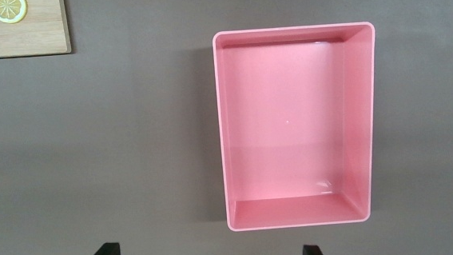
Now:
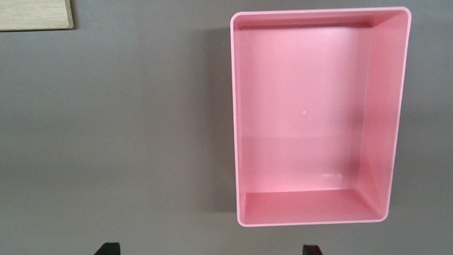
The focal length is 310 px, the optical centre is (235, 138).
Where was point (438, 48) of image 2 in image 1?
[406, 58]
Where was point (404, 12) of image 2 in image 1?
[368, 26]
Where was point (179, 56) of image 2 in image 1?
[169, 74]
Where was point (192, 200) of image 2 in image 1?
[186, 210]
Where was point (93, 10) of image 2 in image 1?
[89, 36]
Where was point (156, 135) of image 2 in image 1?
[149, 149]
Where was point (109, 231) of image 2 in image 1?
hidden
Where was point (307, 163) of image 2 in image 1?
[293, 170]
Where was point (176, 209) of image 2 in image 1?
[171, 219]
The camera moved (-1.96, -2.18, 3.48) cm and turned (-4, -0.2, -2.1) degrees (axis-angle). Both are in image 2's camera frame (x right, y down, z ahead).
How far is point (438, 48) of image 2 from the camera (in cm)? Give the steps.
Same point in image 1: (406, 58)
Lens distortion: small
Corrected for the turn = (406, 58) rotated by (4, 0.2, 2.1) degrees = (414, 41)
Disparity in x = 414 - 438 = -24 px
Pixels from centre = 414 - 235 = 179 px
Depth = (focal length · move right - pixels from centre · move ahead) / disparity = (310 · (-1.96) - 179 · 3.48) / (-24) = (-607.6 - 622.92) / (-24) = -1230.52 / (-24) = 51.3 cm
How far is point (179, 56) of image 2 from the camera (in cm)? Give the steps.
Same point in image 1: (169, 74)
Lens distortion: small
Corrected for the turn = (169, 74) rotated by (4, 0.2, 2.1) degrees = (172, 49)
Disparity in x = 172 - 179 = -7 px, too small to triangulate
Estimated depth ≈ 51.5 cm
